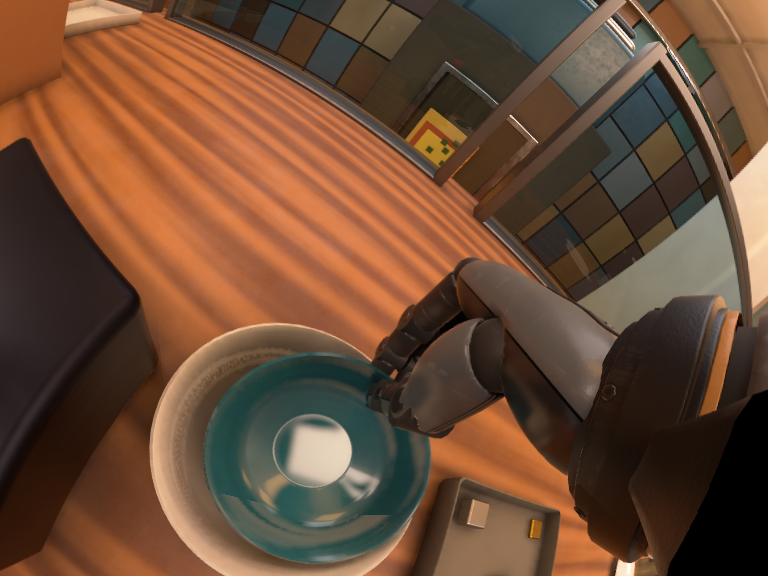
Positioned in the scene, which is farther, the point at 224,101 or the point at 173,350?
the point at 224,101

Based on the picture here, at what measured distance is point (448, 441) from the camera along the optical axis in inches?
10.62

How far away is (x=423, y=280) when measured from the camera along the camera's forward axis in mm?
391

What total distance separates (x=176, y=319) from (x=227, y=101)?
1.310 ft

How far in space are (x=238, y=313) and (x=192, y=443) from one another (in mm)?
116

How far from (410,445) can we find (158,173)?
0.359 metres

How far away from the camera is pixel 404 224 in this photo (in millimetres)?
442

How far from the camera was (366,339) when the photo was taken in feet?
0.936

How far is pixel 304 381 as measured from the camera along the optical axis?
0.178 meters

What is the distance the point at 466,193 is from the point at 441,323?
642 mm

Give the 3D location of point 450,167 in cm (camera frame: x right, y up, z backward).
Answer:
(14.5, 26.2, -58.1)

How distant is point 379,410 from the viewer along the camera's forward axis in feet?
0.454

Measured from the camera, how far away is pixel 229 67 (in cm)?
43.8

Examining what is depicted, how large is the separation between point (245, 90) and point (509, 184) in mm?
574

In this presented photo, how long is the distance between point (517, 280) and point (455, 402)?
0.152ft

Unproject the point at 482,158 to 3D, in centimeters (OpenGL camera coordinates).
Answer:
(61.0, 80.2, -159.7)

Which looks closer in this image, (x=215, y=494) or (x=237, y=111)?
(x=215, y=494)

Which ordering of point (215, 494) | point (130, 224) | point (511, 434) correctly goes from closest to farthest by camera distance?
point (215, 494), point (130, 224), point (511, 434)

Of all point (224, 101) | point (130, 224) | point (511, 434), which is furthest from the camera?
point (224, 101)

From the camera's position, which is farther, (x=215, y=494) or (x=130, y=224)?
(x=130, y=224)

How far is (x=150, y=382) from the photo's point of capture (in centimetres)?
15.1

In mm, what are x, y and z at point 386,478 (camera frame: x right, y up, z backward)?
(2, -134, -173)

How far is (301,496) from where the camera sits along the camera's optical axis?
0.157m
